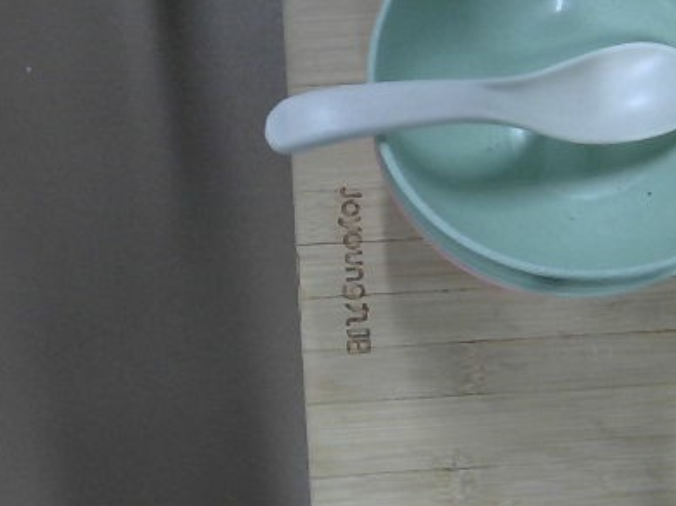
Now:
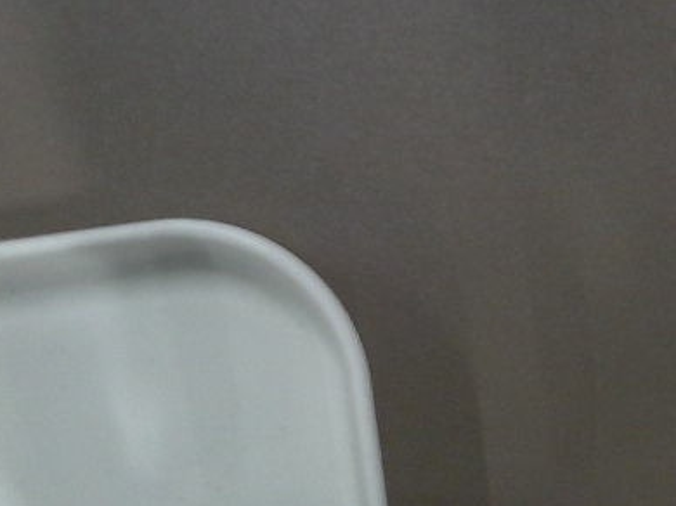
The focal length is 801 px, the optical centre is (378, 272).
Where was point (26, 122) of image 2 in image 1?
out of view
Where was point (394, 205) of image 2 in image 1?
out of view
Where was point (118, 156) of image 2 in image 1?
out of view
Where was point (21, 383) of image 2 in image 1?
out of view
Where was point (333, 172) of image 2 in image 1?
out of view
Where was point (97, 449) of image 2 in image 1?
out of view
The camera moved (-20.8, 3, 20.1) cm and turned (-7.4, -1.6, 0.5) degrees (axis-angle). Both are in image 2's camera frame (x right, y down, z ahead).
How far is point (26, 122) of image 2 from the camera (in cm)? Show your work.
Match in image 1: out of view, so can't triangulate
Estimated depth: about 15.6 cm
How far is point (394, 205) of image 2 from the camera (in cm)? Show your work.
Match in image 1: out of view, so can't triangulate
Estimated depth: about 15.5 cm
